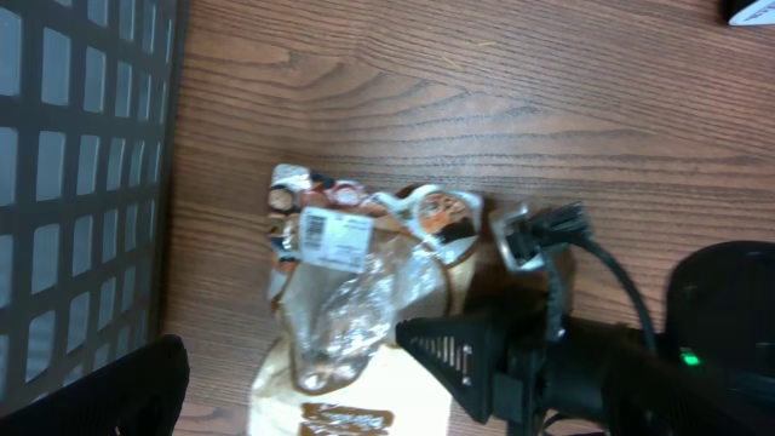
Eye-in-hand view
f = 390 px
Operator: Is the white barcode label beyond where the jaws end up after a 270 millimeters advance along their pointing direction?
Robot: no
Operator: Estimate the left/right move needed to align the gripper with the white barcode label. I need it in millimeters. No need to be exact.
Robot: left by 38 millimeters
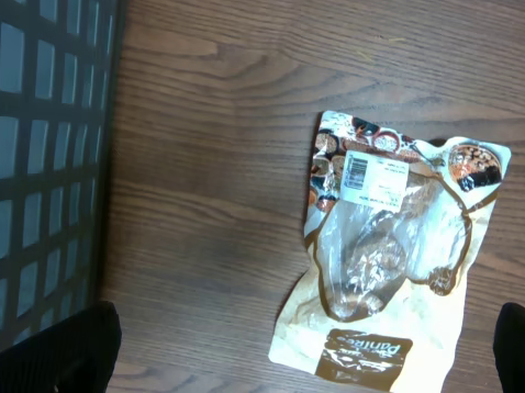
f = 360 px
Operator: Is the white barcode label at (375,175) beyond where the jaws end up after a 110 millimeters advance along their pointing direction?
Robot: yes
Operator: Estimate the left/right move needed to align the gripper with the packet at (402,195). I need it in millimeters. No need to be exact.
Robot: right by 78 millimeters
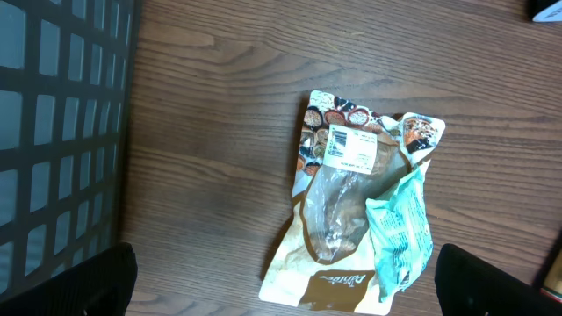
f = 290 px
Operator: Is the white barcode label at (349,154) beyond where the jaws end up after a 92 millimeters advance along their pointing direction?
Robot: yes
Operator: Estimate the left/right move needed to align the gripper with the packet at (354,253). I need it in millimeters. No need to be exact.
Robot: right by 74 millimeters
